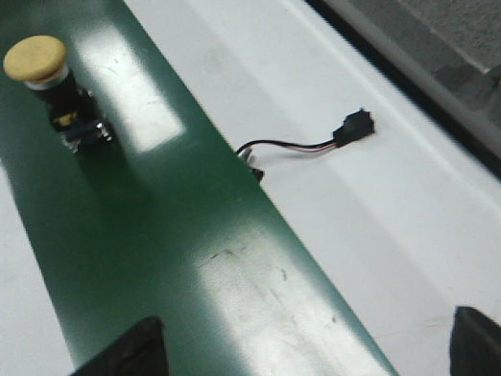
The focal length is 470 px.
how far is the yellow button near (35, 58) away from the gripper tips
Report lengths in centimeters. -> 25.2 cm.
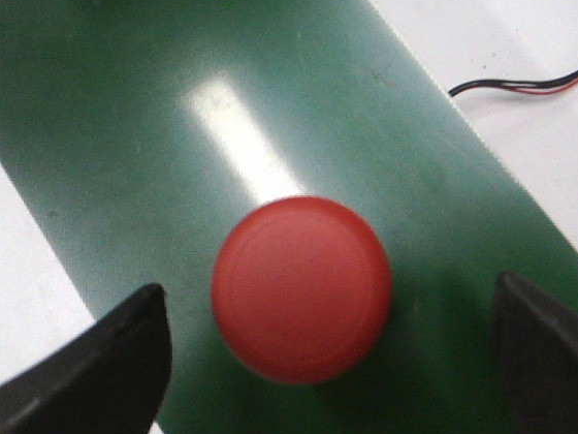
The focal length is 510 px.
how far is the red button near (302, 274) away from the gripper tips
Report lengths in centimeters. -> 1.3 cm.
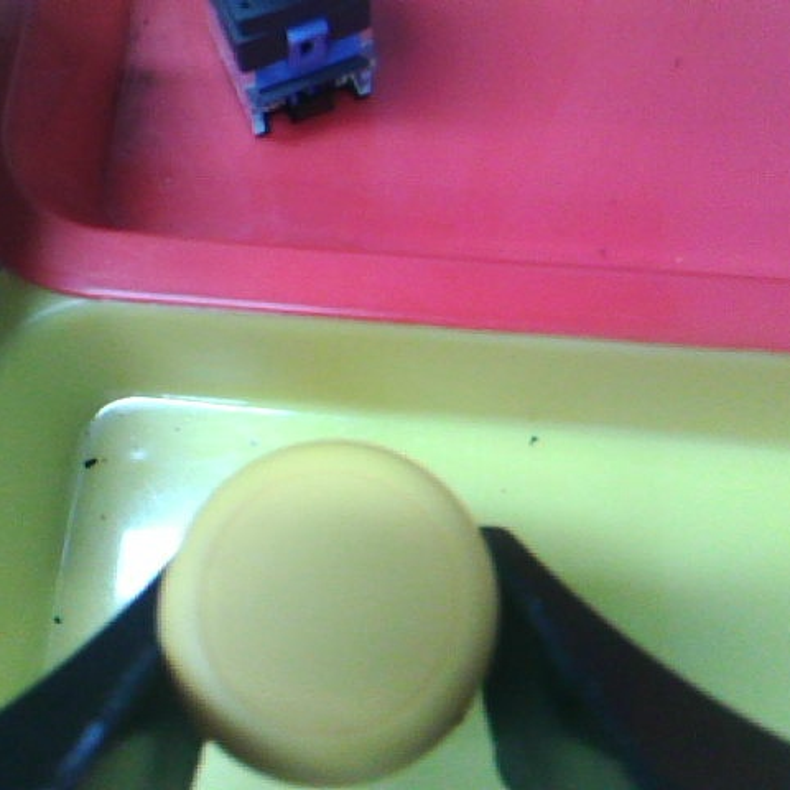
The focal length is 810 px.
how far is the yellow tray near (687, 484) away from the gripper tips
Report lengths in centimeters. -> 9.1 cm.
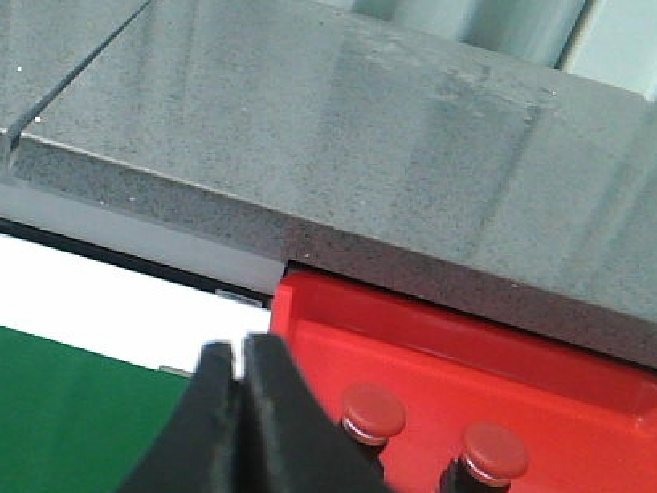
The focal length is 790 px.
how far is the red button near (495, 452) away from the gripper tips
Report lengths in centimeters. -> 37.8 cm.
